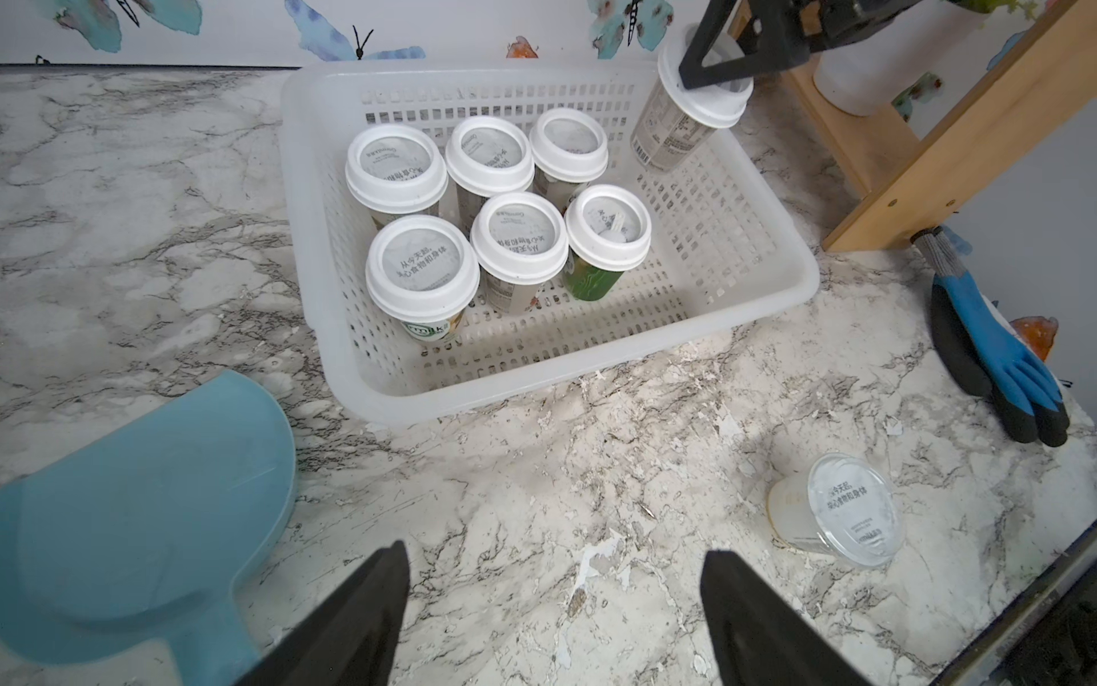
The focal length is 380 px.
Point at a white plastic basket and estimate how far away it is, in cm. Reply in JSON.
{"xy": [729, 267], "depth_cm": 33.1}
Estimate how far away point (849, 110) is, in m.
0.49
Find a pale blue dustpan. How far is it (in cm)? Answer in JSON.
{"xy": [139, 530], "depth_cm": 22.7}
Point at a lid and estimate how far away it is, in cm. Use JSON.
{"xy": [420, 263], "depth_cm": 24.5}
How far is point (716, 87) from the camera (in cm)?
24.8
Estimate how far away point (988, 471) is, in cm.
39.2
